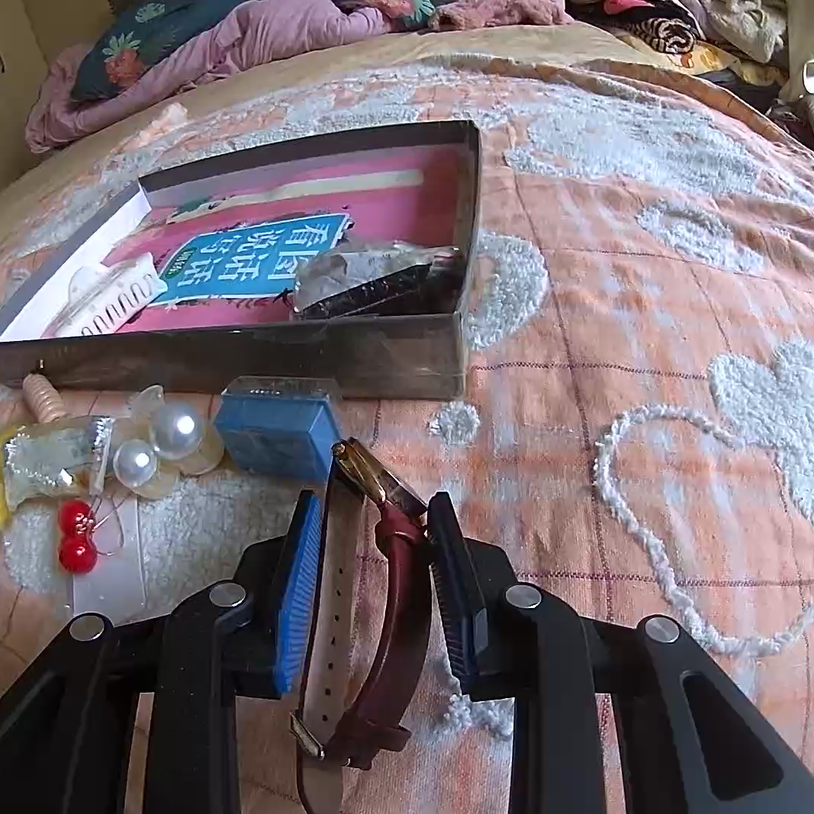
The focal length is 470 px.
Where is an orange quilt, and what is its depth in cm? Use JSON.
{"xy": [683, 346], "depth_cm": 16.0}
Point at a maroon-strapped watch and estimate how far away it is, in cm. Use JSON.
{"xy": [408, 625], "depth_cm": 9.9}
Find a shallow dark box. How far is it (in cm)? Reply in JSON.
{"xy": [224, 355], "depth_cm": 17.7}
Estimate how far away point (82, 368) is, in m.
0.207
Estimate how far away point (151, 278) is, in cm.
25.1
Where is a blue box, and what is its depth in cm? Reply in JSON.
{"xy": [274, 435], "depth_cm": 15.4}
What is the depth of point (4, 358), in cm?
22.1
